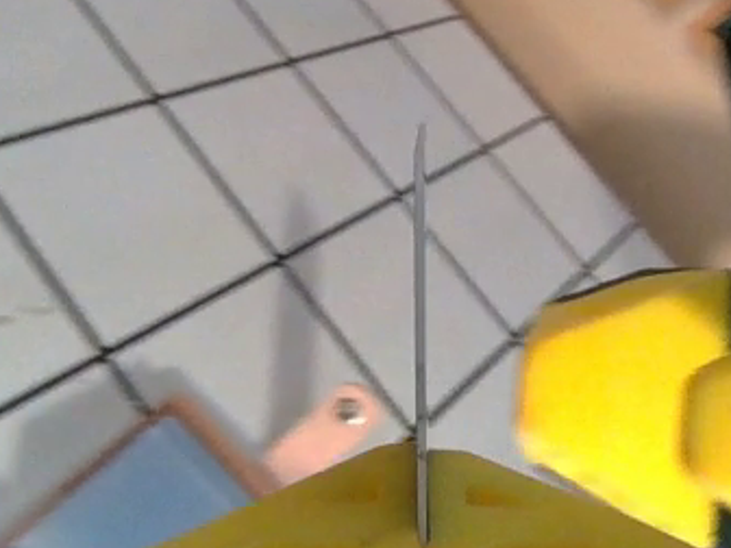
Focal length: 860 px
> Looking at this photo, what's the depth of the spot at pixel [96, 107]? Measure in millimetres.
393 millimetres
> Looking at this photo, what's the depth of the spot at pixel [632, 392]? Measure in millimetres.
164 millimetres
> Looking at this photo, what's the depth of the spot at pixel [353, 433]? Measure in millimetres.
376 millimetres
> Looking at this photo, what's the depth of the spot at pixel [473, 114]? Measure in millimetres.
565 millimetres
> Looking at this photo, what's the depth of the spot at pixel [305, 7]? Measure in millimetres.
525 millimetres
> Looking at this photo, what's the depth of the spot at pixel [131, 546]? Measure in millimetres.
295 millimetres
